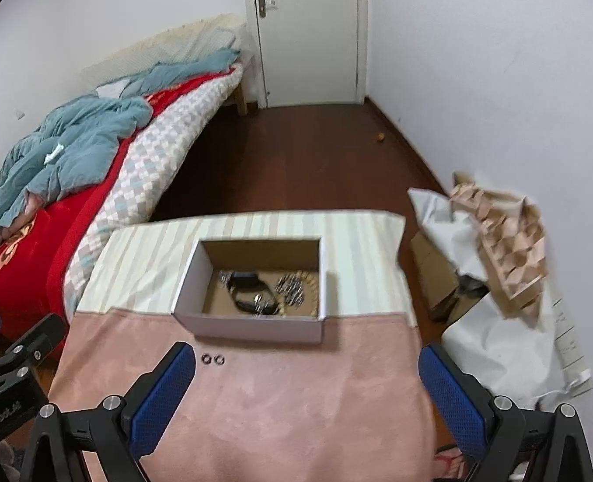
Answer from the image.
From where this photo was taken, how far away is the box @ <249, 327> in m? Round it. 0.30 m
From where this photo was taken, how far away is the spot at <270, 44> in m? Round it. 1.76 m
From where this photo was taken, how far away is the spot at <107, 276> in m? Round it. 0.42 m
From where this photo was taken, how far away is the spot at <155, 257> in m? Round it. 0.45 m
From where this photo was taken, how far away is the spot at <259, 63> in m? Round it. 1.88 m
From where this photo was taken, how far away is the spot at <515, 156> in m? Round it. 0.60 m
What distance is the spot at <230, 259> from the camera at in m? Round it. 0.39 m
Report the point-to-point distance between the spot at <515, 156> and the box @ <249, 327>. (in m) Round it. 0.87 m
